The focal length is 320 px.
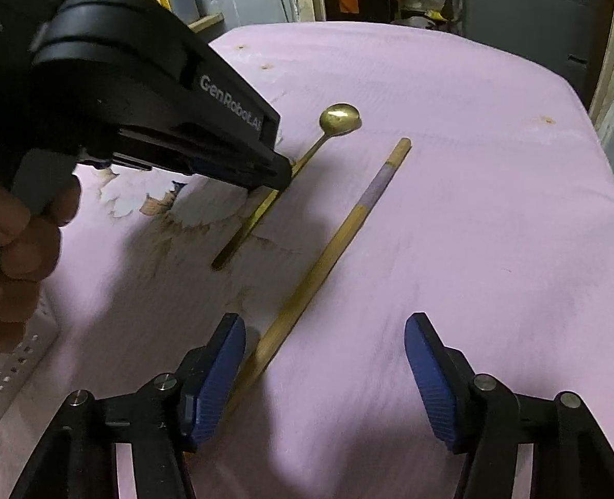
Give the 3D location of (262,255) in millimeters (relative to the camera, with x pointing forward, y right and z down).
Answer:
(154, -22, 3)

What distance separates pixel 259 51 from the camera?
30.5cm

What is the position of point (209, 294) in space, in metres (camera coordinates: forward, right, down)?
(0.145, -0.047, 0.021)

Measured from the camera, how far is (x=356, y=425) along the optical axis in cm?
10.1

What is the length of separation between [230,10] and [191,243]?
745 millimetres

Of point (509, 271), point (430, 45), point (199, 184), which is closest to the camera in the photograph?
point (509, 271)

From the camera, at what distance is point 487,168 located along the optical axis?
0.167 m

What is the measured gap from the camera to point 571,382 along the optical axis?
8.7 cm

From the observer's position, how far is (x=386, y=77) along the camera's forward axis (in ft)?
0.800

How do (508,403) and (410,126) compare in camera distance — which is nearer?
(508,403)

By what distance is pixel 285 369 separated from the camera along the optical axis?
0.389 feet

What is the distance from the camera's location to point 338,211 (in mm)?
163

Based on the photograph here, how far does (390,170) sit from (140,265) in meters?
0.152

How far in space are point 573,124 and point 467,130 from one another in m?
0.123

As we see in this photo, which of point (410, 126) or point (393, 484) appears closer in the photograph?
point (393, 484)

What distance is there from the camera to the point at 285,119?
225 millimetres

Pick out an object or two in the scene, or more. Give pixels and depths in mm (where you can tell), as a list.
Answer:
- grey cabinet (526, 5): 529 mm
- spoon (339, 118): 203 mm
- white perforated holder (18, 371)

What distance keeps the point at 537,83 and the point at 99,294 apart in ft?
1.367
